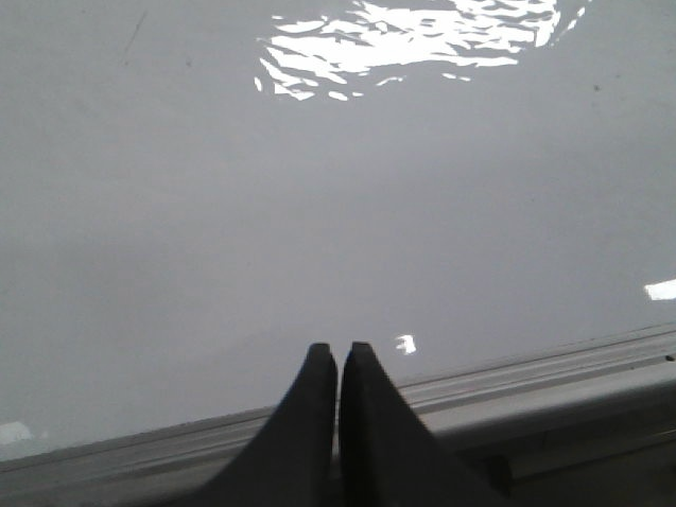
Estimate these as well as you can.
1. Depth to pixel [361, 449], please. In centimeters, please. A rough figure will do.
8cm
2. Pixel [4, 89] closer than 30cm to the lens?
Yes
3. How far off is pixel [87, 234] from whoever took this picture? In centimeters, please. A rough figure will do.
16cm
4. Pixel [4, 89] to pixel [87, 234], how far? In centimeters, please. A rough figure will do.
5cm
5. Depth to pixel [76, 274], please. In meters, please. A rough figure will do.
0.16m
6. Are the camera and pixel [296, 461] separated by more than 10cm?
No
